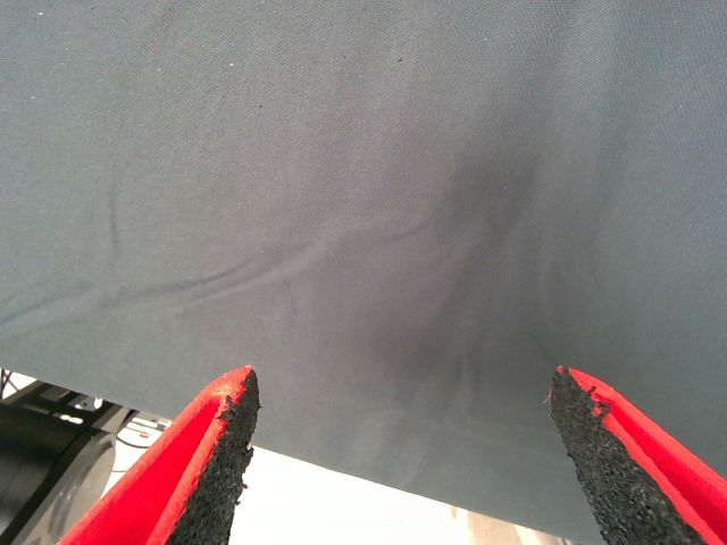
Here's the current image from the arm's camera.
true distance the point at (266, 173) to the point at (90, 374) (centimeters)	13.4
true distance the point at (148, 382) to the point at (189, 195) (centimeters)	9.7
true distance the point at (579, 433) to the point at (105, 311) (centimeters)	19.3
the point at (90, 374) camera distance (centimeters)	20.8
the point at (266, 173)-to-point at (687, 430) depth gap (centimeters)	4.6
the point at (579, 433) observed depth (centimeters)	8.7
farther from lens, the point at (189, 195) or the point at (148, 382)	point at (148, 382)
estimated depth of the point at (105, 311) (centimeters)	19.3
